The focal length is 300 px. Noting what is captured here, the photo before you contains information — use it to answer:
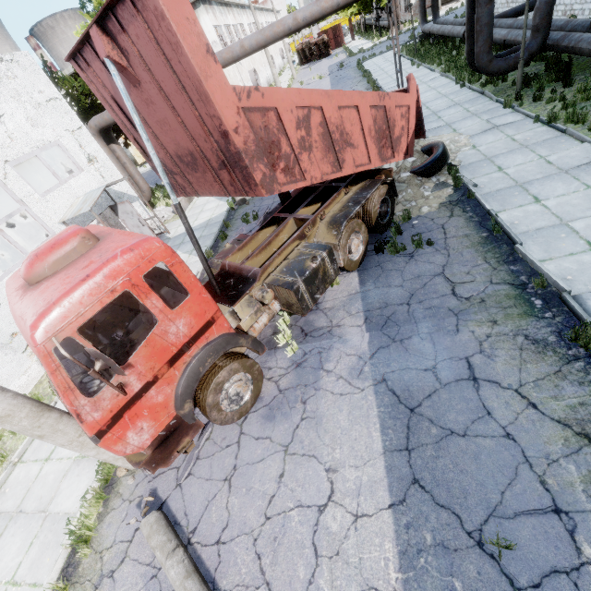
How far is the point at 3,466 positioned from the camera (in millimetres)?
7176

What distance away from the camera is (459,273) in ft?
20.6

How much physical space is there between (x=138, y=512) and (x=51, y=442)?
191 centimetres

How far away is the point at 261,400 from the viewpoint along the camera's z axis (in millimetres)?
5867

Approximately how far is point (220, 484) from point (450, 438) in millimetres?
3745

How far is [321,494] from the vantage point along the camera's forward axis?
14.2ft

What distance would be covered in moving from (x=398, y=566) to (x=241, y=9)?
56351mm

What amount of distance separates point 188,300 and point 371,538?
3951 mm

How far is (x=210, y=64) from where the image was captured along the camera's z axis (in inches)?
142

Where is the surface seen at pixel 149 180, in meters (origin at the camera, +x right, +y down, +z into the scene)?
(-13.49, -10.60, 27.23)

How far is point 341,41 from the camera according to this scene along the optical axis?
51.3m

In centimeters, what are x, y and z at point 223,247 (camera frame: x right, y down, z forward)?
(-282, -189, 1151)

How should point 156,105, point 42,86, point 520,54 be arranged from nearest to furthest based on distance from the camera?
point 156,105 → point 520,54 → point 42,86

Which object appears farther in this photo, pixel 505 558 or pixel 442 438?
pixel 442 438

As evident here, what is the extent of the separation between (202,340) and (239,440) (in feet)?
7.28

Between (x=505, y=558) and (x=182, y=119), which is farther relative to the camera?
(x=182, y=119)

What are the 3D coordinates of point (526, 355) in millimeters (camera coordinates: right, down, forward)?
(3663, 958, 4680)

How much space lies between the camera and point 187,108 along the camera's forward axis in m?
4.15

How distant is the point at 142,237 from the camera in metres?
3.73

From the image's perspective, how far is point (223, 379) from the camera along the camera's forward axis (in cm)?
506

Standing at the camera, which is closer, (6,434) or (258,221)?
(6,434)

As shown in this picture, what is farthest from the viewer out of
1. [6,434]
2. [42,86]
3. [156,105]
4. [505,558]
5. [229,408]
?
[42,86]

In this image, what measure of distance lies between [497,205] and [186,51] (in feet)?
24.9
